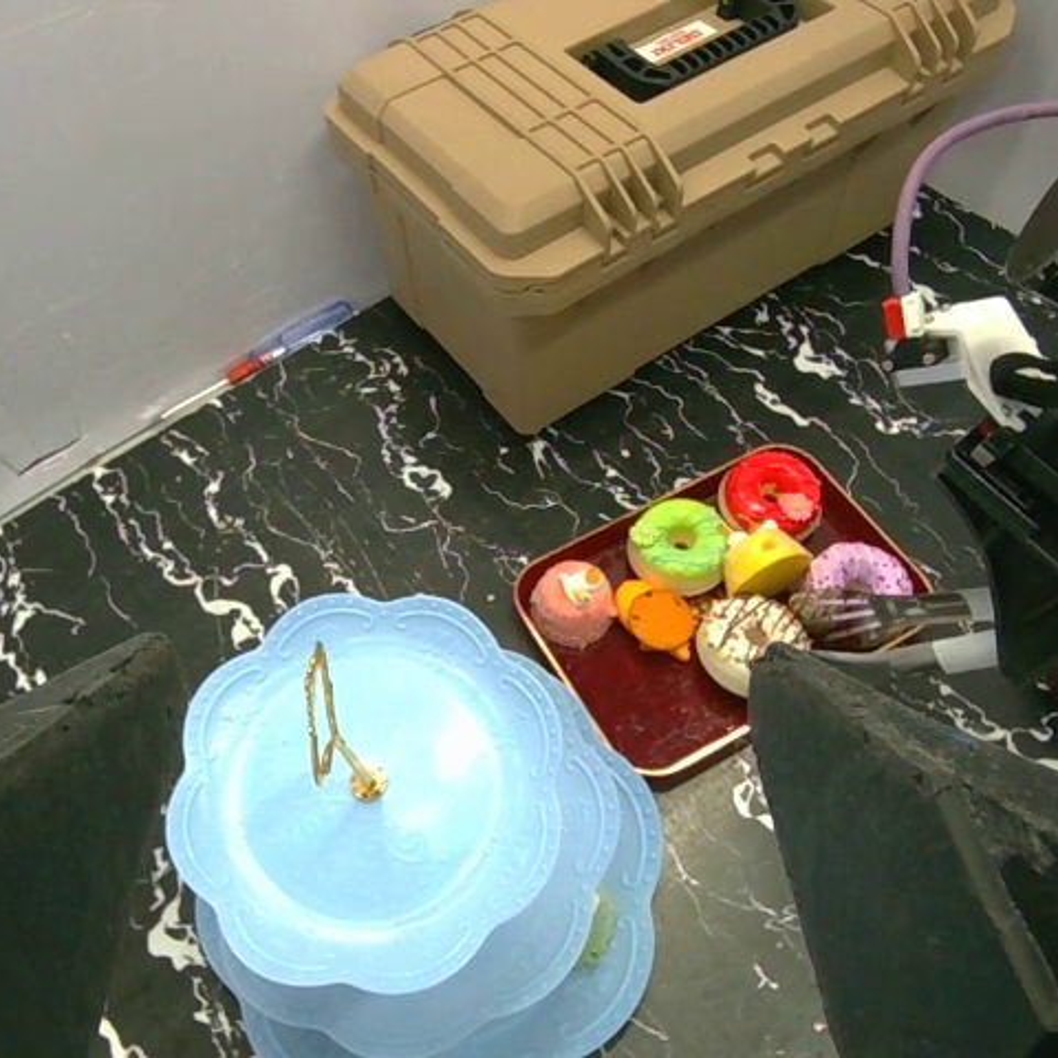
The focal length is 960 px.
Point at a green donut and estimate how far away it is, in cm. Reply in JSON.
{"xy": [677, 534], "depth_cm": 64.1}
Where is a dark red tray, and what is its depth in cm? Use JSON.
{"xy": [671, 721], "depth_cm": 59.2}
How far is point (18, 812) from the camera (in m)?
0.098
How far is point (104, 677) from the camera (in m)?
0.123
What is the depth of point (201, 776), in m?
0.370
